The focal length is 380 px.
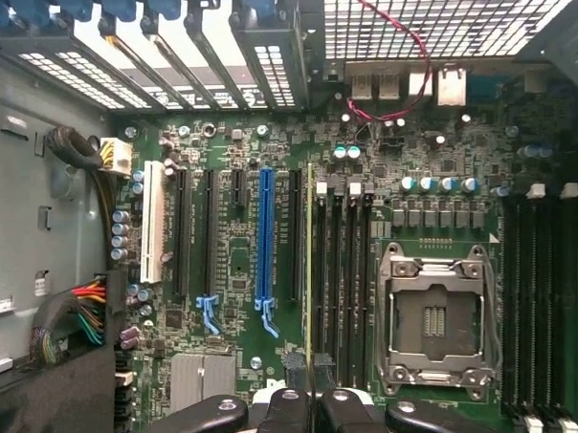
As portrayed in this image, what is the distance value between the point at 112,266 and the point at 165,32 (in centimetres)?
18.0

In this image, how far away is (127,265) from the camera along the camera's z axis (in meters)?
0.279

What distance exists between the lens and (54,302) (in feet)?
0.719

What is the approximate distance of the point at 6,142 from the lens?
0.648ft

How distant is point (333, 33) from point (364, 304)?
171mm

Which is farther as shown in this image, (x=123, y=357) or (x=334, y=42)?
(x=123, y=357)

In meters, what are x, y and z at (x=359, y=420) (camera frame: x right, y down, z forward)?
(0.016, 0.047, 0.085)

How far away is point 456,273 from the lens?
0.818ft

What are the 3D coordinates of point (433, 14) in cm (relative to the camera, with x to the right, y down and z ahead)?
(7.0, -9.8, 18.4)

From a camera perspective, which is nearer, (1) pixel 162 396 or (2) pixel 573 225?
(2) pixel 573 225

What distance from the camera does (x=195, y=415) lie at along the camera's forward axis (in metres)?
0.083

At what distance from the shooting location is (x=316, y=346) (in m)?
0.259

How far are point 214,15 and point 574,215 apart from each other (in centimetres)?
25.2

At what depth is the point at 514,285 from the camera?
0.249 m

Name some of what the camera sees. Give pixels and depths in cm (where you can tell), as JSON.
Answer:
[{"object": "mobo", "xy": [233, 248], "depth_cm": 27.2}, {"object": "ram", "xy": [309, 268]}]

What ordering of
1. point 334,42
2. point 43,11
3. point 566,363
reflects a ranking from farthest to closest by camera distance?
point 566,363
point 334,42
point 43,11

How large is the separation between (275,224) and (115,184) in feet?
0.411

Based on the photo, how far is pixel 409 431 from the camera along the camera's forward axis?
8.4 centimetres
